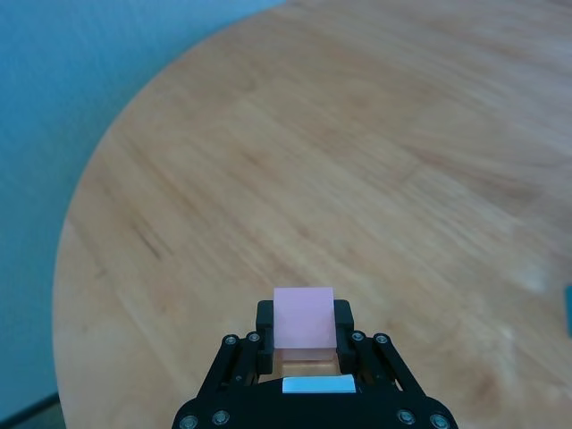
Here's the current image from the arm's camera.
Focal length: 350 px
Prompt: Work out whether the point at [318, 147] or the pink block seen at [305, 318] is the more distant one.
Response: The point at [318, 147].

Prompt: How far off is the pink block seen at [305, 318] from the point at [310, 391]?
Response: 7 cm.

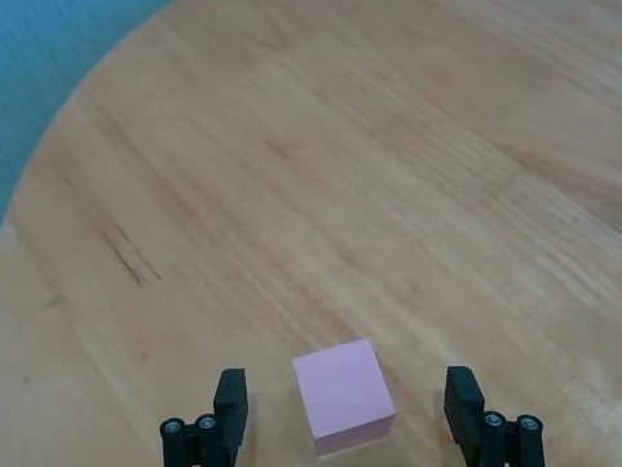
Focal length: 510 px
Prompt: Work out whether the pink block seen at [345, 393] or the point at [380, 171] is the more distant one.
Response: The point at [380, 171].

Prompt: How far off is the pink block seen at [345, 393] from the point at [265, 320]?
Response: 6 cm.

